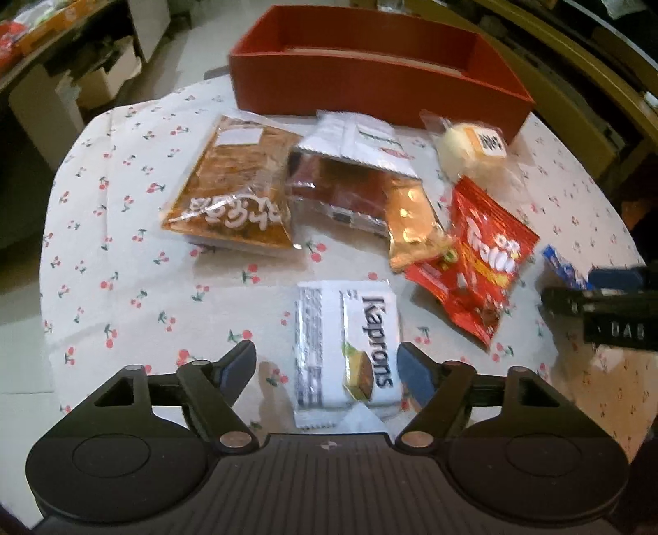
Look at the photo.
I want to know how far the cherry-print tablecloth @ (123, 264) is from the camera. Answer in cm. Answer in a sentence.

The cherry-print tablecloth @ (123, 264) lies at roughly 19.2 cm from the camera.

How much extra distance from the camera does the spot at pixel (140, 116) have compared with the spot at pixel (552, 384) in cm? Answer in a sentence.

The spot at pixel (140, 116) is farther from the camera than the spot at pixel (552, 384) by 9.1 cm.

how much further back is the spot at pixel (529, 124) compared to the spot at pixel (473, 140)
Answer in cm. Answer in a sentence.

The additional distance from the camera to the spot at pixel (529, 124), beyond the spot at pixel (473, 140), is 9.3 cm.

